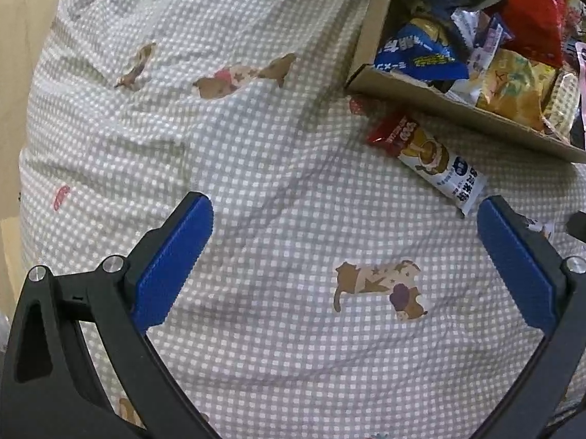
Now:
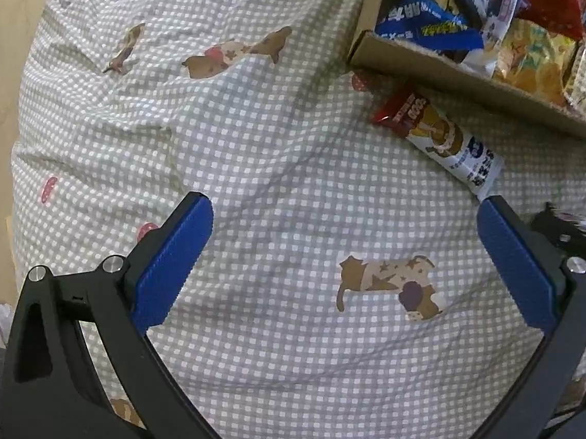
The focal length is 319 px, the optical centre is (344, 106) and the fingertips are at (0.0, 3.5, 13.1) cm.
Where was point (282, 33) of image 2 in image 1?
[287, 59]
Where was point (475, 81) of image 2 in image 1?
[462, 108]
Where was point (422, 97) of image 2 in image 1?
[412, 121]
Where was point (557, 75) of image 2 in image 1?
[537, 101]
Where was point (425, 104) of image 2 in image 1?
[415, 127]
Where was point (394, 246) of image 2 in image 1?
[384, 252]
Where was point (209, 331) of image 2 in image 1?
[216, 331]
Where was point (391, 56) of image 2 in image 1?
[386, 86]
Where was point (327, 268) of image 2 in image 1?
[324, 273]
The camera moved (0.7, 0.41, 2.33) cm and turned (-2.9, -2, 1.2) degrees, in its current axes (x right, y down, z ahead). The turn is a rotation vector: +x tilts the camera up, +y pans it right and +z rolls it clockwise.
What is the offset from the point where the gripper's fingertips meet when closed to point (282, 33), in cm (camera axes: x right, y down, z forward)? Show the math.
In image 1: (287, 59)
Lens distortion: small
Corrected for the turn = (287, 59) rotated by (2.9, 2, -1.2) degrees = (297, 44)
Parallax in x = 297 - 282 = 15 px
Pixels from centre = 297 - 344 = -47 px
Depth = (focal length * move right - pixels from centre * move ahead) / parallax = (319 * 0.7 - (-47) * 2.33) / 15 = (223.3 - (-109.51)) / 15 = 332.81 / 15 = 22.2 cm
Right of the camera: about -4.4 cm
Down from the camera: about -5.3 cm
From the fingertips = (right, down, depth) - fingertips = (-4.4, -5.3, 22.2) - (0.0, 3.5, 13.1) = (-4.4, -8.8, 9.1) cm
Would the fingertips close on that exact spot? no
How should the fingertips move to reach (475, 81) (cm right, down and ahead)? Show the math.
In image 1: (462, 108)
Lens distortion: small
Corrected for the turn = (462, 108) rotated by (2.9, 2, -1.2) degrees = (475, 89)
Parallax in y = 89 - 81 = 8 px, too small to triangulate
Depth: about 16.7 cm
Right of the camera: about 7.4 cm
Down from the camera: about -1.4 cm
From the fingertips = (right, down, depth) - fingertips = (7.4, -1.4, 16.7) - (0.0, 3.5, 13.1) = (7.4, -4.9, 3.6) cm
Would the fingertips close on that exact spot? no
